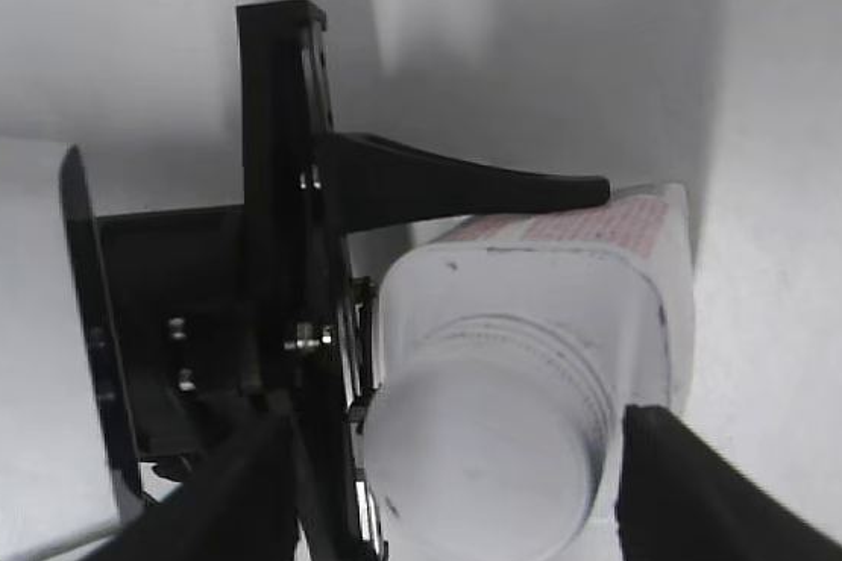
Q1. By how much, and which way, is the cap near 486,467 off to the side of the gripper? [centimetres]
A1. 0.4cm right.

